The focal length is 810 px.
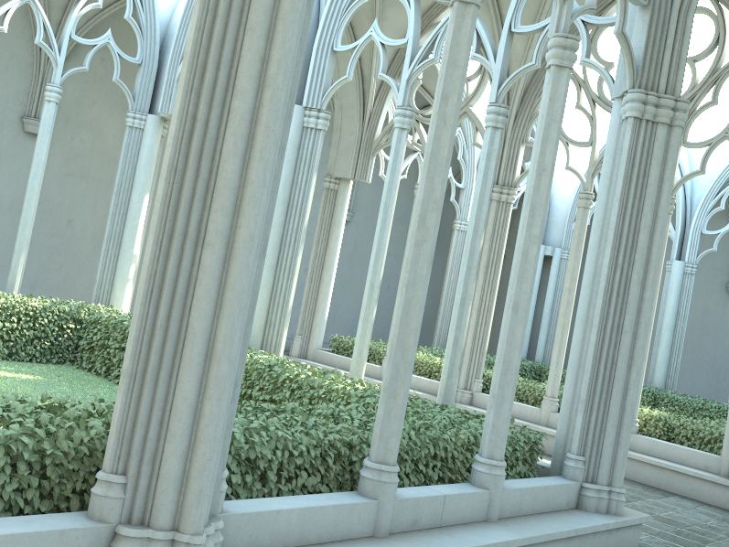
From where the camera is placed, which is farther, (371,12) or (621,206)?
(371,12)

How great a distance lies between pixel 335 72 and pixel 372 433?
11709 millimetres

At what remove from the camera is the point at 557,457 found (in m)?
7.49

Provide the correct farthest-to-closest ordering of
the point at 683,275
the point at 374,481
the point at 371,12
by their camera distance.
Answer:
the point at 683,275 → the point at 371,12 → the point at 374,481

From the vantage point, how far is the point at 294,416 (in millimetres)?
5681

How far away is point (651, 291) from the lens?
285 inches

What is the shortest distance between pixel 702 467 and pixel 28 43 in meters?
14.0

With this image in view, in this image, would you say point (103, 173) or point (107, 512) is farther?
point (103, 173)

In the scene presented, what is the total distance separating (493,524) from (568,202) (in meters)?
17.8

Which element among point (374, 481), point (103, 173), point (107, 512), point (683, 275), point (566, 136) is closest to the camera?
point (107, 512)

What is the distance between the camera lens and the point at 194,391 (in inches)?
150

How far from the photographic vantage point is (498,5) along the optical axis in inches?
525

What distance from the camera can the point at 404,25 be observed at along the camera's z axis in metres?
15.5

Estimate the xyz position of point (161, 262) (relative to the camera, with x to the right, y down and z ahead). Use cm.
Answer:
(-95, -5, 378)

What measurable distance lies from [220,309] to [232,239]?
0.34 m

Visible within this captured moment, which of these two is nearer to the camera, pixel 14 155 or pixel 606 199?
pixel 606 199

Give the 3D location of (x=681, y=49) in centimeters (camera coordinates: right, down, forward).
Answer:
(286, -202, 737)

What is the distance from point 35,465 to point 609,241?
16.9 feet

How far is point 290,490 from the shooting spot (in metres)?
5.37

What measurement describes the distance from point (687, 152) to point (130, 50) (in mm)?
14344

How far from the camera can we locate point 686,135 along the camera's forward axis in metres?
12.0

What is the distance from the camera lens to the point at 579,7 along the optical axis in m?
6.48

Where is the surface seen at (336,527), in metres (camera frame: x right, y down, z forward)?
(-0.17, 1.51, 4.86)
